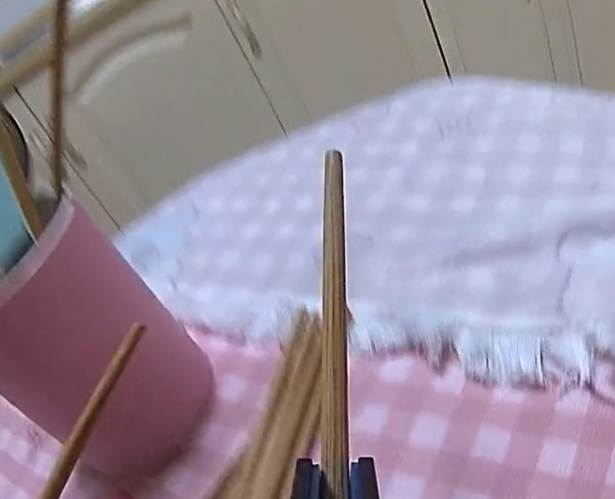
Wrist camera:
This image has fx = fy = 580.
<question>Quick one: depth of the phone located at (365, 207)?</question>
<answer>I can't see the phone here.</answer>
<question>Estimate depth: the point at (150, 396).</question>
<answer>229 millimetres</answer>
